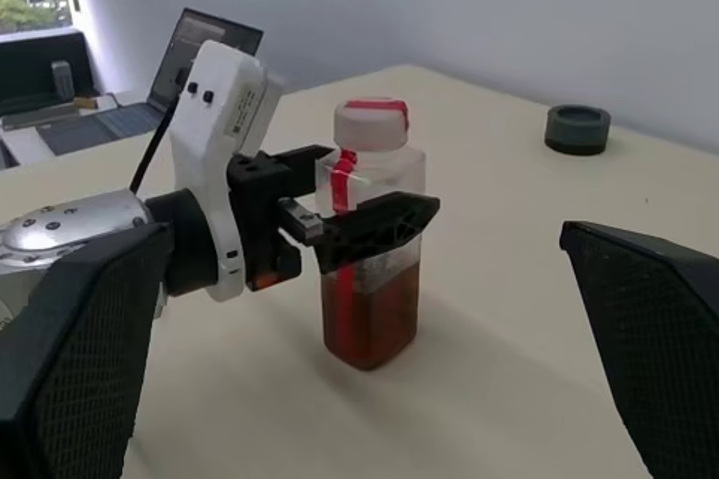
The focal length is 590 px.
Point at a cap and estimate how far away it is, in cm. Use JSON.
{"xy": [369, 123], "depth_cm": 28.6}
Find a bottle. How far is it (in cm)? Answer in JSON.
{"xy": [369, 297], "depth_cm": 32.4}
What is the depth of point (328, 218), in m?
0.274
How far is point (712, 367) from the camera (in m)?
0.066
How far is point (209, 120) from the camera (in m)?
0.253
